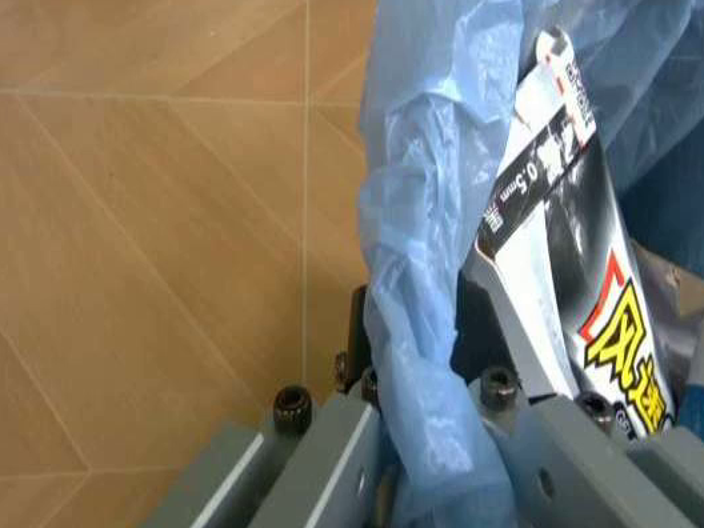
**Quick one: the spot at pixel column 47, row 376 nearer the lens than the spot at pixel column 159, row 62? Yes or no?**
Yes

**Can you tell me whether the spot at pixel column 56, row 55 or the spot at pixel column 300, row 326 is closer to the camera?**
The spot at pixel column 300, row 326

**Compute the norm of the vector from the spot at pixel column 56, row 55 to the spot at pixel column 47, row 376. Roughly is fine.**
40cm

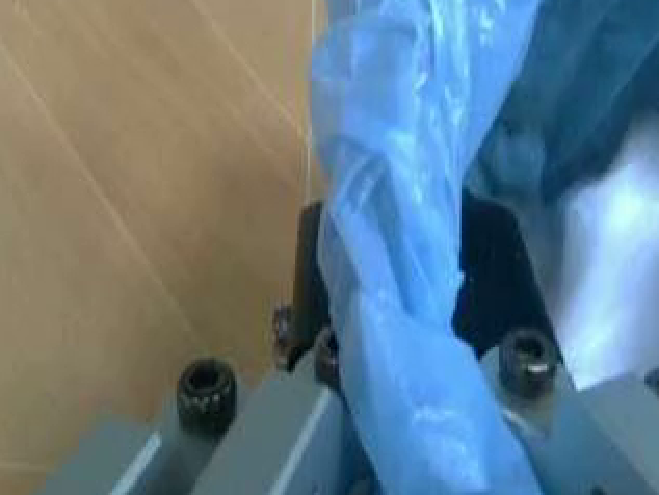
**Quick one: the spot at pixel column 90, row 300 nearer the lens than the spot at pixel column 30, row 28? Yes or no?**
Yes

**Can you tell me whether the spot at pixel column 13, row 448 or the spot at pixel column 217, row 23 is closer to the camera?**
The spot at pixel column 13, row 448

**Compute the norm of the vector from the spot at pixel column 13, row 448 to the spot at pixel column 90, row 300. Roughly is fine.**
8cm

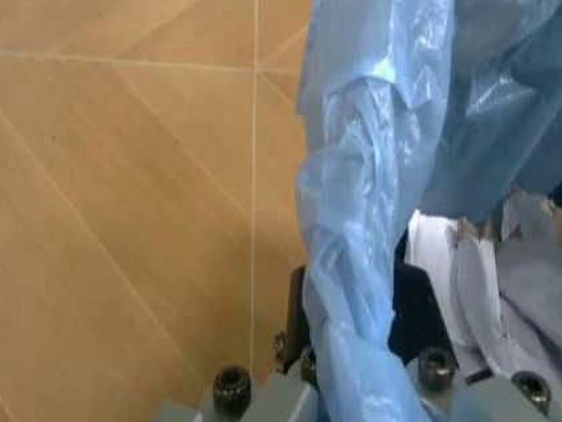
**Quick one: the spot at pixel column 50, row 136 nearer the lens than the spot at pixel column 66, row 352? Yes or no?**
No

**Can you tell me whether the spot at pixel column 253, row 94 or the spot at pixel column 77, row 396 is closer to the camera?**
The spot at pixel column 77, row 396

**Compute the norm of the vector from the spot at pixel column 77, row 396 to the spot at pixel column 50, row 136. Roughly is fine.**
26cm

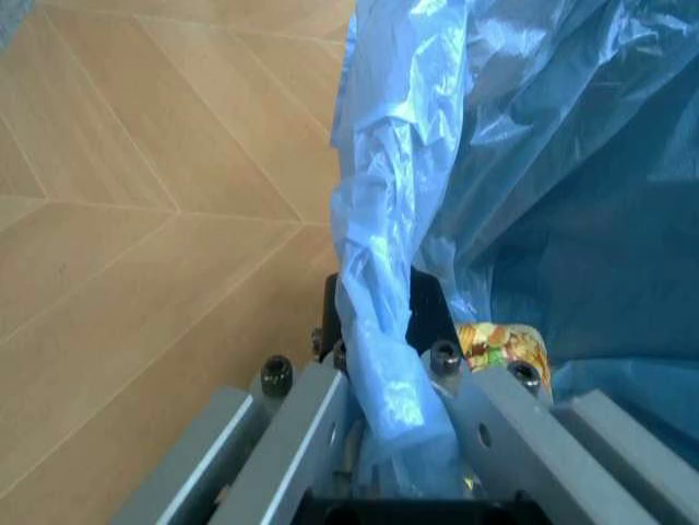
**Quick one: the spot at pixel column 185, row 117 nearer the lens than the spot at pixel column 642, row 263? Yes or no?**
No

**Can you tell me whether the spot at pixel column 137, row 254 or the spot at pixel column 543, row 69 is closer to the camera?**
The spot at pixel column 543, row 69

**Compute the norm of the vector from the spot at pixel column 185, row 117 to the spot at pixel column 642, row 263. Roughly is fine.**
68cm

